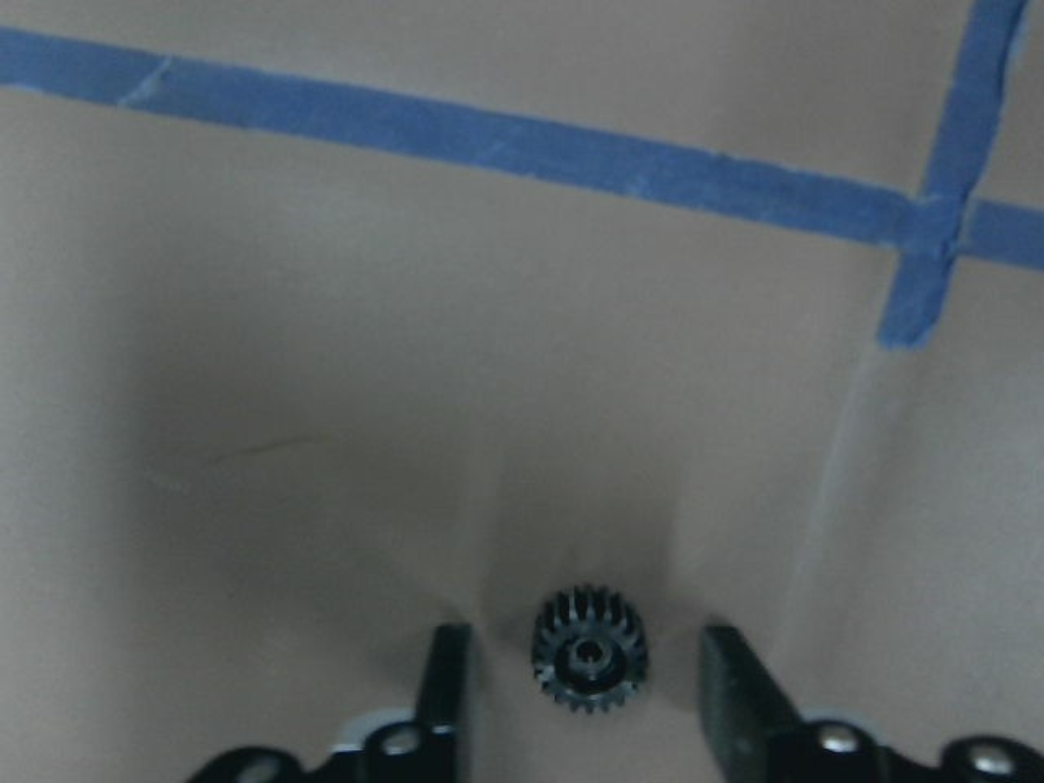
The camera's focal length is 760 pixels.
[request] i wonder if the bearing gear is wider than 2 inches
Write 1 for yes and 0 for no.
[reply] 0
